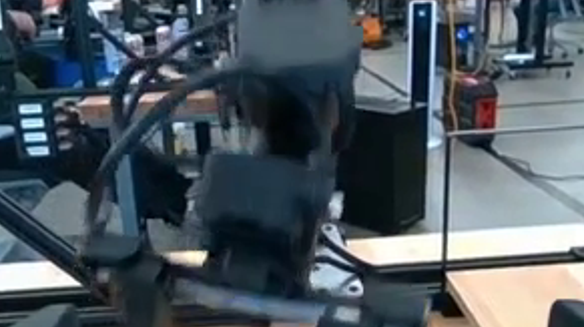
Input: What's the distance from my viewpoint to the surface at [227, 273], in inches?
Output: 12.9 in
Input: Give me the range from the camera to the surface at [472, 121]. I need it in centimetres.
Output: 400.2 cm
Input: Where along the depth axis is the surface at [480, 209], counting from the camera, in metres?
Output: 3.061 m
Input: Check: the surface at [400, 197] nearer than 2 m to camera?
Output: No
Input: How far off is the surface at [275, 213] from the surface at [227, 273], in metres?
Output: 0.056 m
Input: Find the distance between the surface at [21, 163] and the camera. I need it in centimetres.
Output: 215.5 cm
